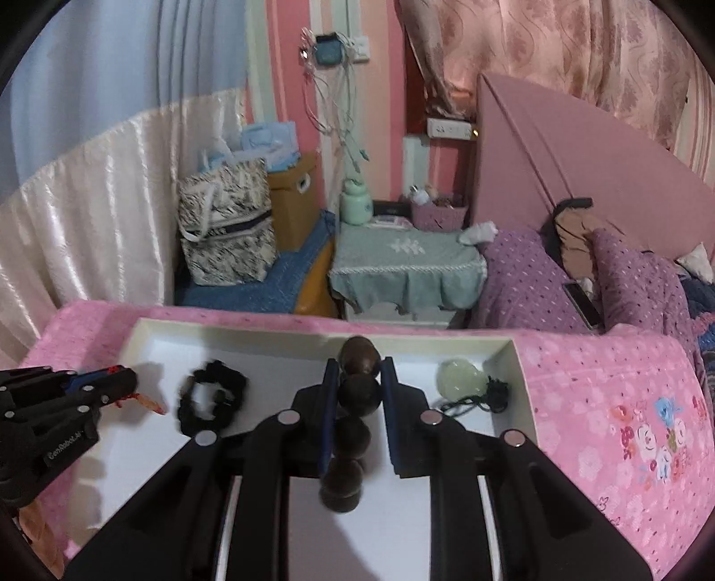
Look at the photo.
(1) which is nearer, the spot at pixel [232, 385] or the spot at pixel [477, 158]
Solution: spot at pixel [232, 385]
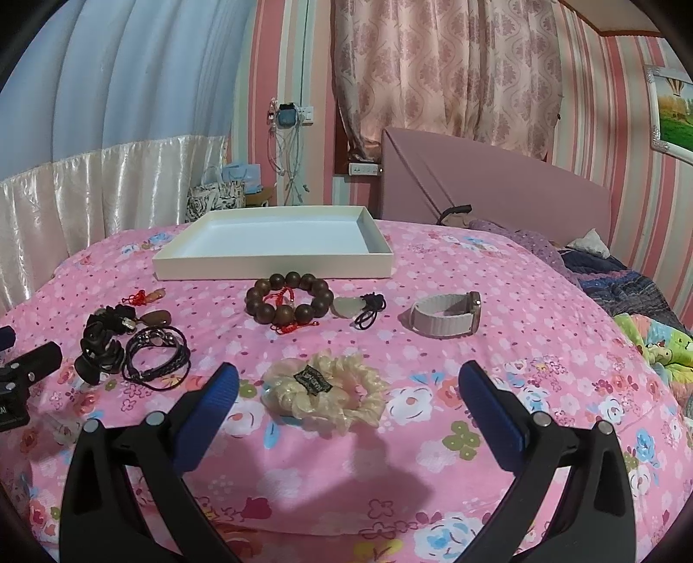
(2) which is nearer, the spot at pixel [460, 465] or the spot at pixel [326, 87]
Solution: spot at pixel [460, 465]
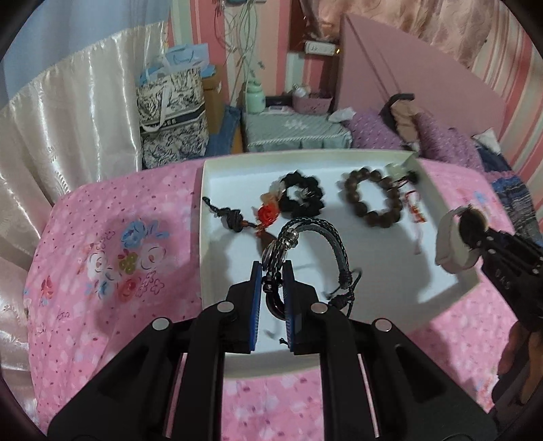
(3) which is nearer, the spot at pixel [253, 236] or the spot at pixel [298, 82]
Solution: spot at pixel [253, 236]
